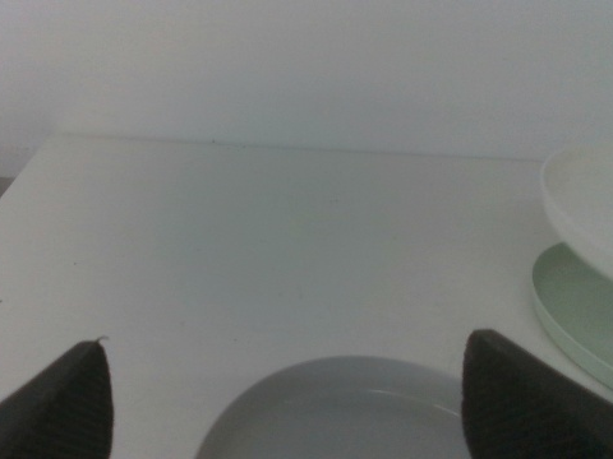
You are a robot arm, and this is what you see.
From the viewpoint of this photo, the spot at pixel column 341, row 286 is 42.8 cm away.
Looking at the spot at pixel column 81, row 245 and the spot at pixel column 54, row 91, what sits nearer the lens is the spot at pixel column 81, row 245.
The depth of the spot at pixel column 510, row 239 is 51.2 cm.
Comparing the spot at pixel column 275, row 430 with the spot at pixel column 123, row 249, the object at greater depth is the spot at pixel column 123, row 249.
